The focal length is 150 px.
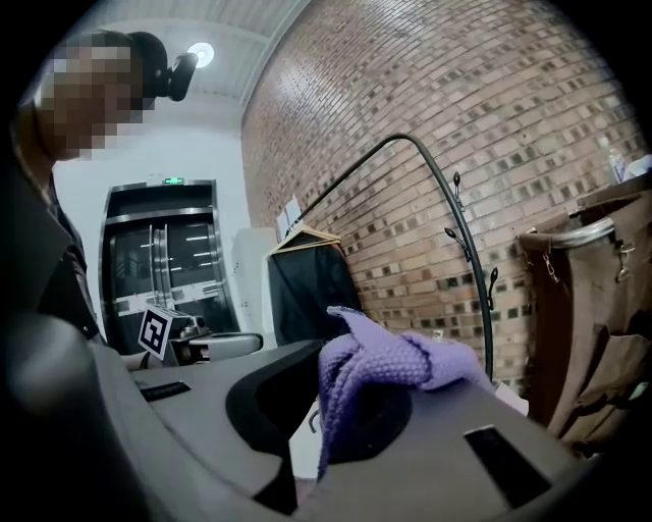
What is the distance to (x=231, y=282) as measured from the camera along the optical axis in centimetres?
204.4

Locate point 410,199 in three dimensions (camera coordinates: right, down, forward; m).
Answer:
(0.390, -0.285, 0.640)

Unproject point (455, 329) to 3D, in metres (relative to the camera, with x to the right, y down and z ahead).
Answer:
(0.594, 0.319, 0.547)

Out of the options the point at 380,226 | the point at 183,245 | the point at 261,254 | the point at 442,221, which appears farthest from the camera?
the point at 183,245

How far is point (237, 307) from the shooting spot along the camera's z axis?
6.560 ft

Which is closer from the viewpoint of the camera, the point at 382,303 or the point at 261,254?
the point at 382,303

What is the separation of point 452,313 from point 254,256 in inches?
64.49

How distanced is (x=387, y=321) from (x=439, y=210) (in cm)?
64.1

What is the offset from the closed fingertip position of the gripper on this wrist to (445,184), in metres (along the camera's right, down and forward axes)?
(0.356, -0.277, 0.251)

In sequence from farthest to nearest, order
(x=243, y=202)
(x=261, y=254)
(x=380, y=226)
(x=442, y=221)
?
(x=243, y=202) > (x=261, y=254) > (x=380, y=226) > (x=442, y=221)

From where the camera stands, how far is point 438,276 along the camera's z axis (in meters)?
0.597

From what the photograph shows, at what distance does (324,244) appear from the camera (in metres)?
0.971

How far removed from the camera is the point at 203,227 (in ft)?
6.743

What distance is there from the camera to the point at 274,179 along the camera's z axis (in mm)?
1589

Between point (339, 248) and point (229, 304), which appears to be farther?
point (229, 304)

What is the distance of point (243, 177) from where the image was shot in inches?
99.29

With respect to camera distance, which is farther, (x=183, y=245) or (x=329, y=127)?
(x=183, y=245)

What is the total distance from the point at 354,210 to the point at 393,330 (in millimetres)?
744

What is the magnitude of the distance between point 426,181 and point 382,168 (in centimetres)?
24.3

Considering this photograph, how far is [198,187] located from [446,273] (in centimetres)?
330.5

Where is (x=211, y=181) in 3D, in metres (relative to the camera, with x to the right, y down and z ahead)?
(-1.984, -1.351, 2.118)

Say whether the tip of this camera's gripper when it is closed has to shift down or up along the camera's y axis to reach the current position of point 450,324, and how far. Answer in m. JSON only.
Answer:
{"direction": "down", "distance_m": 0.244}

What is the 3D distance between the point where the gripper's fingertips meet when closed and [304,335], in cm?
77.2

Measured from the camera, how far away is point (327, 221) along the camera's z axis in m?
1.068

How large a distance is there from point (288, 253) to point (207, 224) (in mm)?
2153

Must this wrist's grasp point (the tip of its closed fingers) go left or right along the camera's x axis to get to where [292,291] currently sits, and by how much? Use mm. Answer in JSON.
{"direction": "left", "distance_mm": 178}

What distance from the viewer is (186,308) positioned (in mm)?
1681
